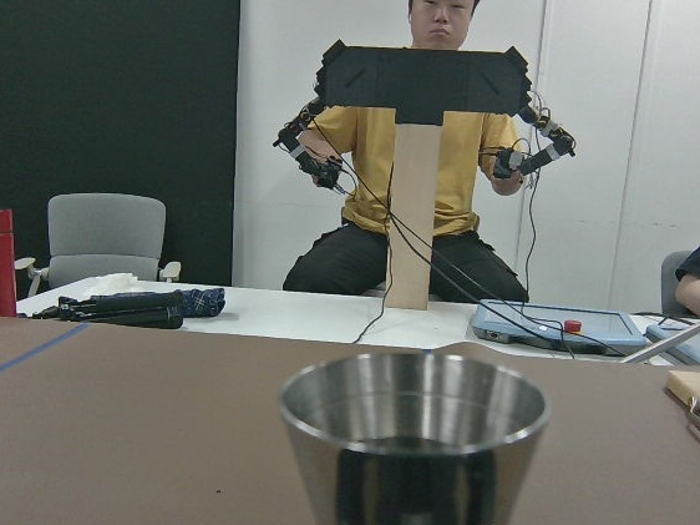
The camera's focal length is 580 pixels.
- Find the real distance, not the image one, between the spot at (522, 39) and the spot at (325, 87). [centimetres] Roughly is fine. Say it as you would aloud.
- One hundred forty-nine centimetres.
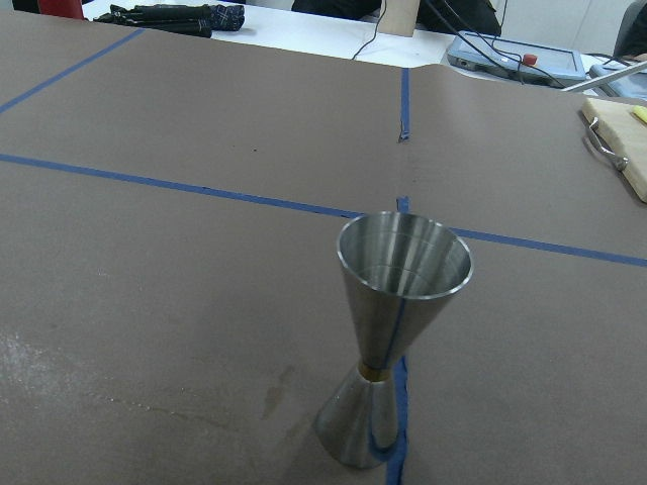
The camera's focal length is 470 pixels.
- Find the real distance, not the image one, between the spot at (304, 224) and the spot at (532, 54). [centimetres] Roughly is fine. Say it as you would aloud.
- Ninety-eight centimetres.
